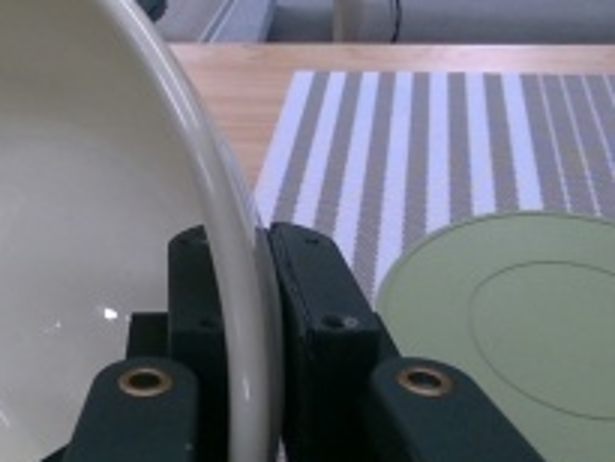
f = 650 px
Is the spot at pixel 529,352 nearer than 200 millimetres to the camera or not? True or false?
false
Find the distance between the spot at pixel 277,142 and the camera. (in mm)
412 millimetres
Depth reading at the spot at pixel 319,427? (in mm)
76 millimetres
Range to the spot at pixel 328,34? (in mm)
1856 millimetres
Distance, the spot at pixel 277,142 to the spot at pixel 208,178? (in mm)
339 millimetres
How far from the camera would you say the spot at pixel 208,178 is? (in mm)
77 millimetres
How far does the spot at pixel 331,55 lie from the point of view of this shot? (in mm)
500 millimetres
